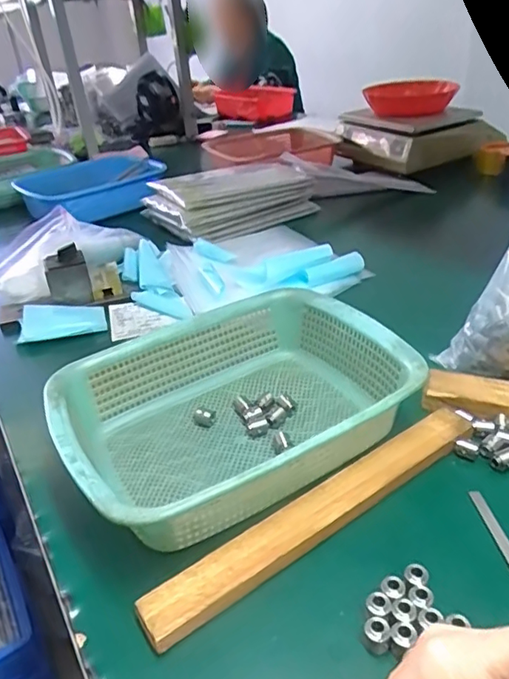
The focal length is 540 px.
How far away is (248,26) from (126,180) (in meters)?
1.22

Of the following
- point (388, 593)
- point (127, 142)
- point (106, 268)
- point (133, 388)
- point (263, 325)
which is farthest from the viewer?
point (127, 142)

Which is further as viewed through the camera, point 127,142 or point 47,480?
point 127,142

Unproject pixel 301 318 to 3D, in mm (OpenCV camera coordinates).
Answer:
(49, -22, 563)

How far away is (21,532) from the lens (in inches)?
41.73

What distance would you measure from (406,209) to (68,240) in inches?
26.98

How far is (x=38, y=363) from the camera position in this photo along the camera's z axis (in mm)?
666

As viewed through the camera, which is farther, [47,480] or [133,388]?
[47,480]

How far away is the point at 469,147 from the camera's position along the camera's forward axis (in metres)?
1.07

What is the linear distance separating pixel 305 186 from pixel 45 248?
45.9cm

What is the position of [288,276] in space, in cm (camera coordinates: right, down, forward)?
(4.6, -8.5, 72.3)

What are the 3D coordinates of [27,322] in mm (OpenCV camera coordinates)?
(-288, -21, 685)

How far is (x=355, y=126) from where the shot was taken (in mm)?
1152

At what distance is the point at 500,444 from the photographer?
17.98 inches

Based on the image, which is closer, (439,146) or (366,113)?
(439,146)

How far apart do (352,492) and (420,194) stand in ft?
2.58

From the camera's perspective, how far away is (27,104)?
2.10 meters

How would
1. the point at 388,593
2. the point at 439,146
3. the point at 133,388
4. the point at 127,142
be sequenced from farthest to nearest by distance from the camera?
1. the point at 127,142
2. the point at 439,146
3. the point at 133,388
4. the point at 388,593

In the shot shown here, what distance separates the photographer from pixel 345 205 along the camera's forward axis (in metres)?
1.03

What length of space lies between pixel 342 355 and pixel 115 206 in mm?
673

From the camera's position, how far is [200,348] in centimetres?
54.9

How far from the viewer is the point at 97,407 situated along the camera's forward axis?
50.5 centimetres

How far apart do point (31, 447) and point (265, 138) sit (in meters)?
0.91
